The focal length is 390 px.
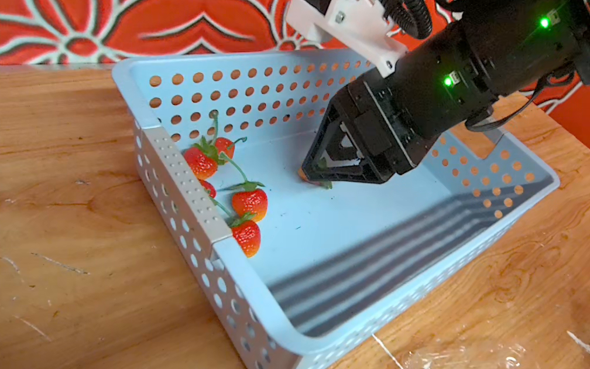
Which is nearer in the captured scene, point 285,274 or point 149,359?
point 149,359

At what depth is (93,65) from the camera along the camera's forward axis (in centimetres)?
41.6

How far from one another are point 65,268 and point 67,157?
0.09 meters

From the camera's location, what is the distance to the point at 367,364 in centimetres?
24.8

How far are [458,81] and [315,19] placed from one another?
0.11 m

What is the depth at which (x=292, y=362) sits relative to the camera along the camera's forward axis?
0.567 ft

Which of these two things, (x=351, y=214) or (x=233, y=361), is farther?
(x=351, y=214)

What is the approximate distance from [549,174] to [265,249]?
0.803 feet

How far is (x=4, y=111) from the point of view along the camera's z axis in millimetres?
324

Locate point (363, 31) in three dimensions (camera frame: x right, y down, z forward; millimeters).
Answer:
(48, -97, 265)

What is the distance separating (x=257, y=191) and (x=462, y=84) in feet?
0.52

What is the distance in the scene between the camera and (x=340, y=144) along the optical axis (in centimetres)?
29.7

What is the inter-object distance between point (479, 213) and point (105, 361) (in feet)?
1.07

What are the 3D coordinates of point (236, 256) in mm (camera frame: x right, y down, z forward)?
(-25, 30, 181)

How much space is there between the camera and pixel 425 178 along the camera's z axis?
1.299 feet

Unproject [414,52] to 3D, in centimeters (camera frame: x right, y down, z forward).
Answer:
(7.8, -7.9, 24.7)

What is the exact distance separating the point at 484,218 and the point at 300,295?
212 mm

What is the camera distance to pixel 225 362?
23.1 cm

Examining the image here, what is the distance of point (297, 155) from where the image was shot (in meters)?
0.37

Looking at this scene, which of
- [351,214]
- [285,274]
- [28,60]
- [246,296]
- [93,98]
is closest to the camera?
[246,296]

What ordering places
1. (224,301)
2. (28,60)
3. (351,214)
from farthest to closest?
(28,60) > (351,214) > (224,301)

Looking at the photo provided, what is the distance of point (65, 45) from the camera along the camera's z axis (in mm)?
398

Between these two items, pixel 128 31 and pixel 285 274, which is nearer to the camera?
pixel 285 274
